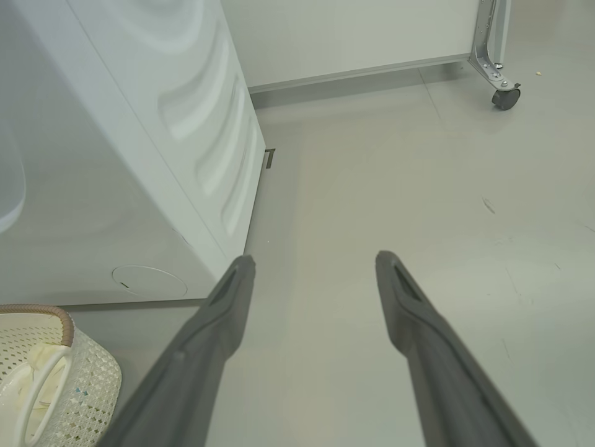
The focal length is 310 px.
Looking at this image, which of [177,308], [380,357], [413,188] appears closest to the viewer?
[380,357]

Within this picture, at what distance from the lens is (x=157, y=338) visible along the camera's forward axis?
0.519 m

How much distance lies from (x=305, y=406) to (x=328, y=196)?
15.70 inches

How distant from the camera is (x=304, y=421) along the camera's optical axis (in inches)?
15.42

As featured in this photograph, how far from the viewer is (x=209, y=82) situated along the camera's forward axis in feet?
1.589

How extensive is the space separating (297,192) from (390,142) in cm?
27.0

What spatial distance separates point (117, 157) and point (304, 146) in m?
0.555

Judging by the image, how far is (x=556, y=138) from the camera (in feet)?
2.066

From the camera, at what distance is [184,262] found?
43.6cm

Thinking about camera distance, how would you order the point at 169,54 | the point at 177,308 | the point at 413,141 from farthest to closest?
the point at 413,141 > the point at 177,308 > the point at 169,54

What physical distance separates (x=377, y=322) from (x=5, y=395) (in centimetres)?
62.0

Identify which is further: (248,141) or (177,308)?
(248,141)

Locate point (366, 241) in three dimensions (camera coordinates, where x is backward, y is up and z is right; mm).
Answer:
(-558, -36, 131)

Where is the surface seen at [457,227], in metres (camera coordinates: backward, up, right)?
(-0.539, -0.009, 0.296)

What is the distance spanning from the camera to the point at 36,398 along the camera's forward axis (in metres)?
0.346

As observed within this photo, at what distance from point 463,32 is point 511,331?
77.9 centimetres

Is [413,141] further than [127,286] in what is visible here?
Yes

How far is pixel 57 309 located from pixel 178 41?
376 millimetres

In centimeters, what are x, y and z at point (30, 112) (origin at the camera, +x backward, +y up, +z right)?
(-26.6, 9.4, -22.7)

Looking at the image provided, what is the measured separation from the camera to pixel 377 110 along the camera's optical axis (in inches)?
33.41

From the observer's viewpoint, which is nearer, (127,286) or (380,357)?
(380,357)

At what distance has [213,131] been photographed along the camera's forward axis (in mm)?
490

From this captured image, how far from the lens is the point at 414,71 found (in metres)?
0.951
